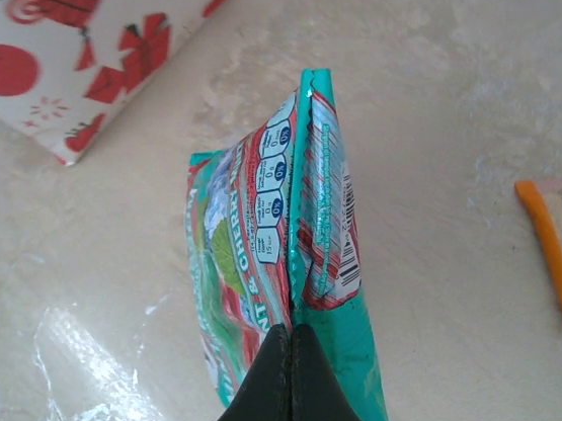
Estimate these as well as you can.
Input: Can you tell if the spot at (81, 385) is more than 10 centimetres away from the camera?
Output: Yes
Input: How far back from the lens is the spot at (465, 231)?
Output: Approximately 26.1 centimetres
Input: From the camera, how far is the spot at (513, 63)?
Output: Approximately 28.5 centimetres
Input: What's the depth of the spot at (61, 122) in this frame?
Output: Approximately 26.8 centimetres
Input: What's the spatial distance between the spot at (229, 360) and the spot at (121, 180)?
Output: Approximately 19.5 centimetres
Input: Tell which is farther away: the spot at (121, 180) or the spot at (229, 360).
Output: The spot at (121, 180)
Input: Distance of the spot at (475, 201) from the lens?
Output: Approximately 26.4 centimetres
